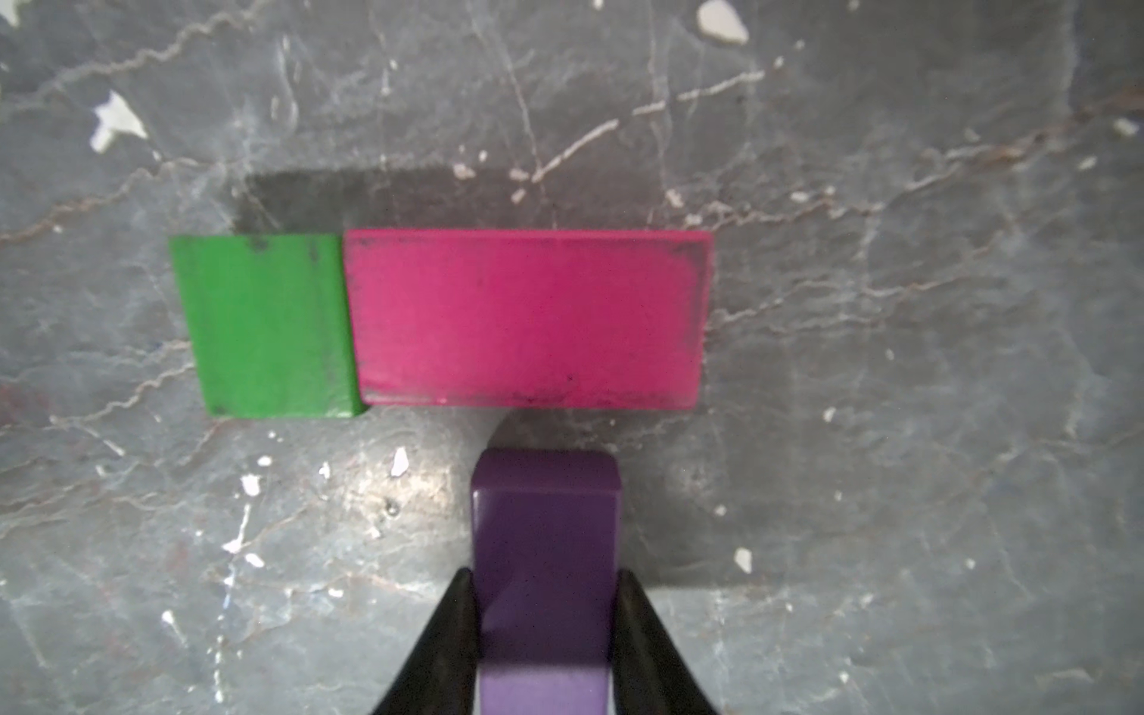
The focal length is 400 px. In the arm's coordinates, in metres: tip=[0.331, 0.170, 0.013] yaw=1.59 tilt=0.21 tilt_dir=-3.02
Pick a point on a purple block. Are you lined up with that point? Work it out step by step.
Purple block: at (544, 513)
Spot straight below the gripper: (553, 586)
Offset right in the image: about -0.001 m
Offset up in the image: about 0.027 m
Image right, in the arm's axes = (cos(yaw), sin(yaw)) = (cos(1.59), sin(1.59)) = (-0.019, 1.000)
Image up, in the arm's axes = (-sin(yaw), cos(yaw)) = (-1.000, -0.019)
Move = offset right * image right + offset up * image up = -0.001 * (-0.019, 1.000) + 0.027 * (-1.000, -0.019) = (-0.027, -0.002) m
New position = tip + move = (0.331, 0.170) + (-0.027, -0.002) = (0.304, 0.168) m
Length of the move = sqrt((-0.027)^2 + (-0.002)^2) = 0.027 m
Lined up (within 0.02 m)? 0.027 >= 0.02, so no
